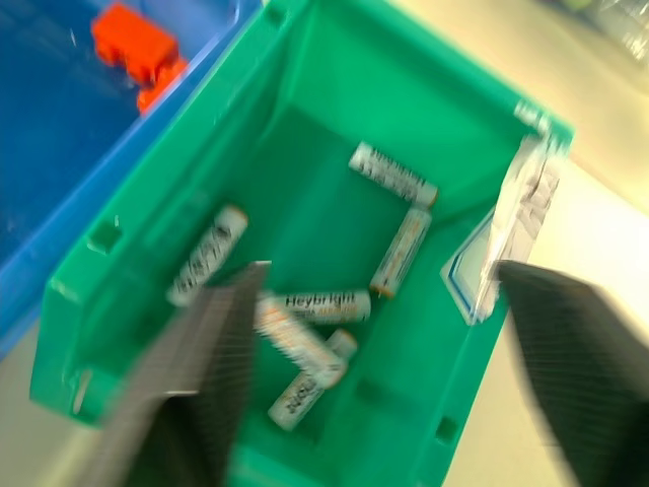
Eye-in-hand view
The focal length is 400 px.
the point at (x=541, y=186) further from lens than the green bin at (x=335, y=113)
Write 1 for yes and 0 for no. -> 0
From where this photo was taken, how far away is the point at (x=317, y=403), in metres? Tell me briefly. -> The point at (x=317, y=403) lies at roughly 0.197 m from the camera.
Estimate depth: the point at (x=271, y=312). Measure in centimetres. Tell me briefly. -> Measured from the camera, the point at (x=271, y=312) is 18.9 cm away.
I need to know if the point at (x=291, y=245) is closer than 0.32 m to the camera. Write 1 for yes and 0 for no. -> 1
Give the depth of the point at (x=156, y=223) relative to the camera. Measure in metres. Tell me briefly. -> Along the camera's viewing axis, the point at (x=156, y=223) is 0.118 m out.
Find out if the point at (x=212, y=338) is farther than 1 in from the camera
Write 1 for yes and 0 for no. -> 1
